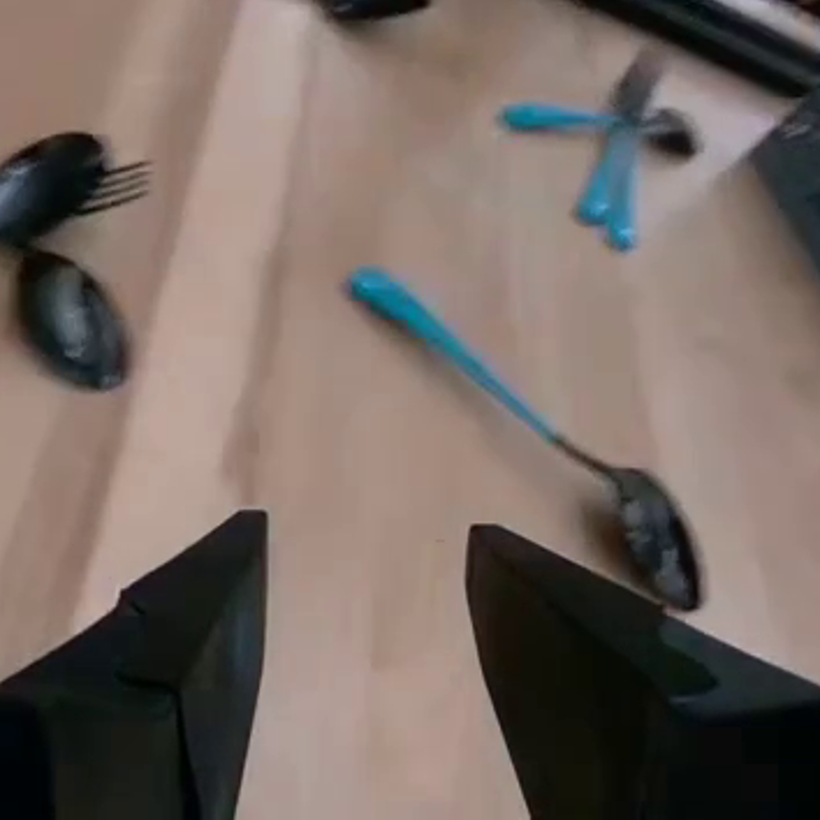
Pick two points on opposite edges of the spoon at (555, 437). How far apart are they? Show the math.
True size ≈ 18.0 cm
Edge pixels: (391, 275), (701, 581)
Size in the image = √((701 − 391)² + (581 − 275)²) = 436 px
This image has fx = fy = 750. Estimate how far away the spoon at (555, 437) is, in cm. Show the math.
Distance from the camera = focal length × true size / size in the image = 750 × 18.0 / 436 = 31.0 cm
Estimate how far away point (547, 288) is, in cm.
37.6
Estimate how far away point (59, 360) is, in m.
0.255
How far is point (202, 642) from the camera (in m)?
0.066
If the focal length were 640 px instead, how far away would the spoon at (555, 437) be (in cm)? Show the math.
Distance from the camera = focal length × true size / size in the image = 640 × 18.0 / 436 = 26.4 cm
